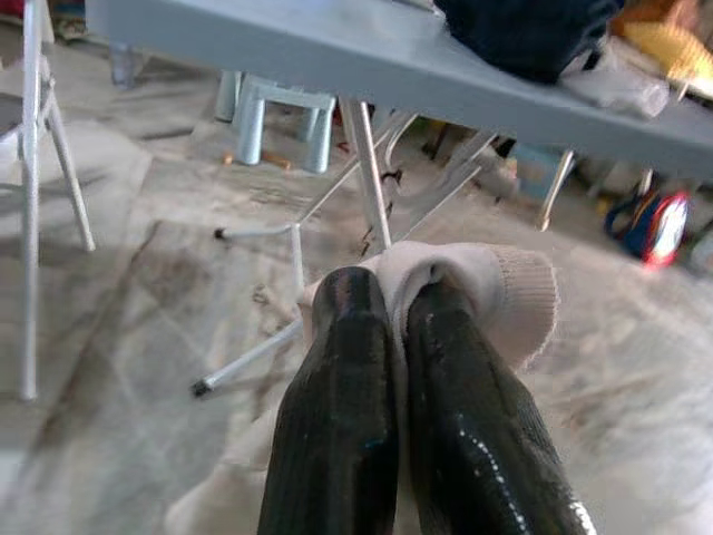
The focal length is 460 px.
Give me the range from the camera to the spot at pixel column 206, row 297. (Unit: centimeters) 108.3 centimeters
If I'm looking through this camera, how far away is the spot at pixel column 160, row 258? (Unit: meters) 1.138 meters
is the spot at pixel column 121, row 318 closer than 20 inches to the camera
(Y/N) N
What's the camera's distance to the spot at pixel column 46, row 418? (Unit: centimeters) 80.6 centimeters
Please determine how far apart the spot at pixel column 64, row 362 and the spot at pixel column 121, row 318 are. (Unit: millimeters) 140 millimeters
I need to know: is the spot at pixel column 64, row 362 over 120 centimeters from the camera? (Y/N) N
